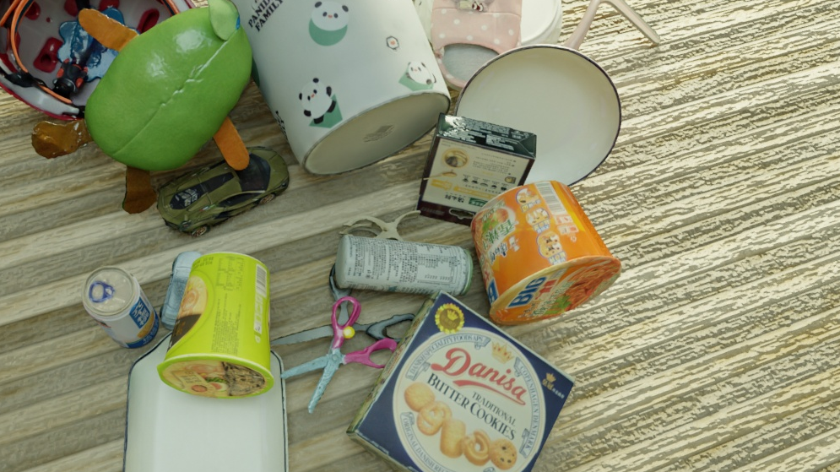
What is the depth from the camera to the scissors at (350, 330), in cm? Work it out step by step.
Opposite edges: (333, 268), (309, 412)
True span parallel to the image plane ≈ 16.0 cm
Apparent span = √((333 - 309)² + (412 - 268)²) = 146 px
Focal length ≈ 770 px
Depth = focal length · true span / apparent span = 770 · 16.0 / 146 = 84.4 cm
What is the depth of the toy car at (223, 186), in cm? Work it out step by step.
Opposite edges: (163, 219), (284, 160)
True span parallel to the image plane ≈ 15.5 cm
Apparent span = √((284 - 163)² + (219 - 160)²) = 135 px
Depth = focal length · true span / apparent span = 770 · 15.5 / 135 = 88.4 cm
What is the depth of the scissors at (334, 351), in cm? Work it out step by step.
Opposite edges: (310, 413), (390, 338)
True span parallel to the image plane ≈ 11.7 cm
Apparent span = √((390 - 310)² + (413 - 338)²) = 110 px
Depth = focal length · true span / apparent span = 770 · 11.7 / 110 = 81.9 cm
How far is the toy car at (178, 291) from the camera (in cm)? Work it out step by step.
Opposite edges: (190, 251), (162, 325)
True span parallel to the image plane ≈ 8.7 cm
Apparent span = √((190 - 162)² + (325 - 251)²) = 79 px
Depth = focal length · true span / apparent span = 770 · 8.7 / 79 = 84.8 cm
